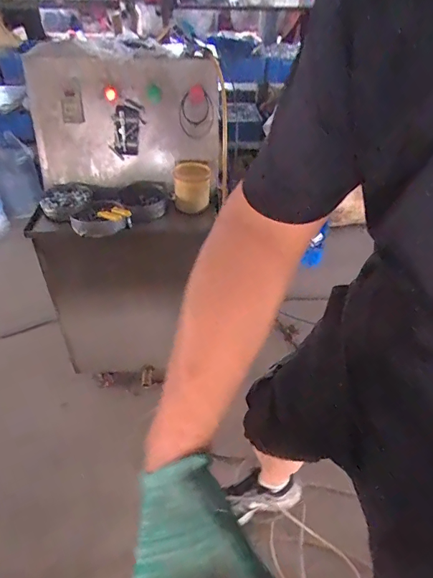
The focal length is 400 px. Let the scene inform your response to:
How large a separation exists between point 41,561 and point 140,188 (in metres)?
1.147

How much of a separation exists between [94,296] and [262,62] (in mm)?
2015

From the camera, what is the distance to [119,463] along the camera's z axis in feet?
4.757

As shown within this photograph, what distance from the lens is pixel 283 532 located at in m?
1.121

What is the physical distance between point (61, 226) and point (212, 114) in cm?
51.4

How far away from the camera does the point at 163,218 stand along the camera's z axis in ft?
3.684

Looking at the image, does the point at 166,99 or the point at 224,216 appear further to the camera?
the point at 166,99

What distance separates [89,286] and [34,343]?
0.684 m

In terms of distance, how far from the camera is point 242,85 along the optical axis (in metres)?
2.660

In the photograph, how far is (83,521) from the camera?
1.284 m

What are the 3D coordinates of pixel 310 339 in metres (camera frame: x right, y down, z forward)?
(0.147, 0.079, 0.621)

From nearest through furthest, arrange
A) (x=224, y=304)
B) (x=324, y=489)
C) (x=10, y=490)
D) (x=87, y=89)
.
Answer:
(x=224, y=304) < (x=87, y=89) < (x=324, y=489) < (x=10, y=490)

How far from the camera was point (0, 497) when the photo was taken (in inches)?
52.01

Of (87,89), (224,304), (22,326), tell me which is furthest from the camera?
(22,326)

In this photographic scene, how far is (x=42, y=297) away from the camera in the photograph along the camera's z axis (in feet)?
6.345

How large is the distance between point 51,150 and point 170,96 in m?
0.360

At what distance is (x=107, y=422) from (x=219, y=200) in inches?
38.69

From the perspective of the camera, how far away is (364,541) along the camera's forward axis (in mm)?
1109

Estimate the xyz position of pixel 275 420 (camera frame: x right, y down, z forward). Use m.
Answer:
(0.089, 0.198, 0.601)

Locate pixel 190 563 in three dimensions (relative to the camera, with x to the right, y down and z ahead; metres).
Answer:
(-0.017, 0.182, 0.265)

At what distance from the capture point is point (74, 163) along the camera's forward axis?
1.133 meters

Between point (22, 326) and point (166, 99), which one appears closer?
point (166, 99)

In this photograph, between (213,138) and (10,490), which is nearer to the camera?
(213,138)
